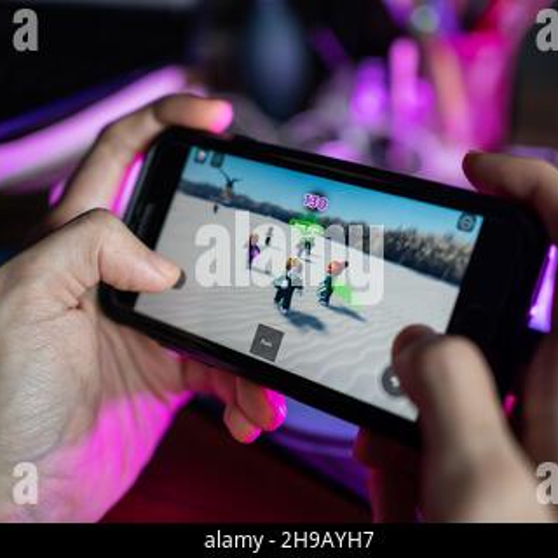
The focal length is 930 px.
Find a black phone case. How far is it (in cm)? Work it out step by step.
Location: (358, 176)
Edges: (103, 285), (529, 306)
Size in pixels = sqrt((529 - 103)**2 + (306 - 285)**2) = 427 px
Physical size ~ 13.4 cm
Distance = focal length * physical size / size in pixels = 930 * 13.4 / 427 = 29.2 cm
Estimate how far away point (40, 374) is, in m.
0.316
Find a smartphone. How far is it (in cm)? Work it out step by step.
Location: (325, 271)
Edges: (126, 222), (530, 302)
Size in pixels = sqrt((530 - 126)**2 + (302 - 222)**2) = 412 px
Physical size ~ 13.6 cm
Distance = focal length * physical size / size in pixels = 930 * 13.6 / 412 = 30.7 cm
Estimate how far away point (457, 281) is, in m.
0.281
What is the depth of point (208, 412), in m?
0.383
